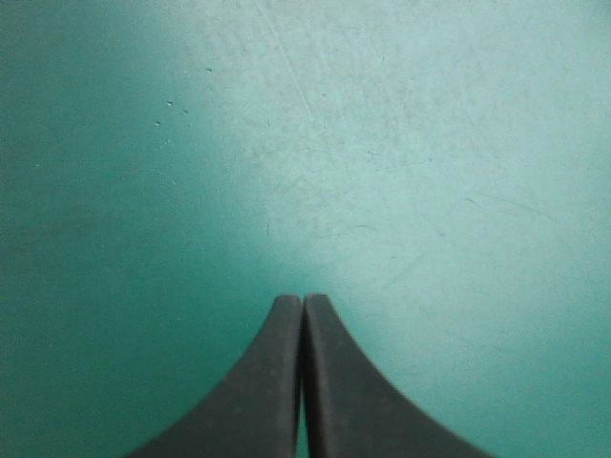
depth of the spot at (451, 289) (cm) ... 25.4
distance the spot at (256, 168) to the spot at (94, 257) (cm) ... 10.0
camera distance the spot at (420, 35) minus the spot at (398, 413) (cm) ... 20.7
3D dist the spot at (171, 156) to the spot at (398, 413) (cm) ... 22.3
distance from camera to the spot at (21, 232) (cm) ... 26.0
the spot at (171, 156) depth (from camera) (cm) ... 26.6
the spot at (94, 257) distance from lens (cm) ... 25.8
